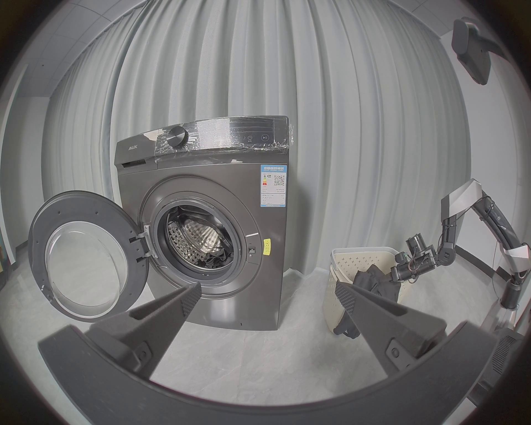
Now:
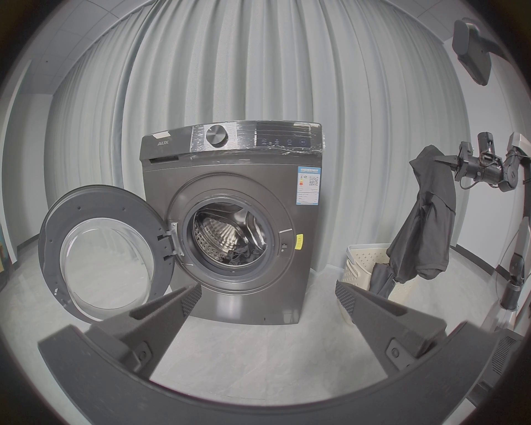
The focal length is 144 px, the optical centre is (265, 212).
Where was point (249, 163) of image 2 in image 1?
[211, 163]
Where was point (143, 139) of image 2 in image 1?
[118, 144]
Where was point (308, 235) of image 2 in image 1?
[275, 239]
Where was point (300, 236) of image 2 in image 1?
[268, 240]
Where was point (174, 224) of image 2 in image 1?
[146, 227]
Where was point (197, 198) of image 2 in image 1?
[164, 201]
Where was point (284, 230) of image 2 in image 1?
[251, 235]
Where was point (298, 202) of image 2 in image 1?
[262, 205]
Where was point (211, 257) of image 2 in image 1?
[186, 260]
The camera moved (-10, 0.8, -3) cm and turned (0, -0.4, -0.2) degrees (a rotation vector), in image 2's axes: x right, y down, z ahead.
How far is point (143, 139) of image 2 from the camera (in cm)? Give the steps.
In image 1: (118, 144)
Lens distortion: too large to triangulate
Depth ≈ 36.8 cm
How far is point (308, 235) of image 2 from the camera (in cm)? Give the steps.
In image 1: (275, 239)
Lens distortion: small
Corrected for the turn = (275, 239) rotated by (0, 0.4, 0.2) degrees = (276, 239)
Shift in x = 276 - 308 = -32 px
Pixels from centre = 276 - 265 = 11 px
Depth = (focal length · move right - pixels from centre · move ahead) / shift = (144 · (-10) - 11 · (-3)) / (-32) = (-1440 - (-33)) / (-32) = -1407 / (-32) = 44.0 cm
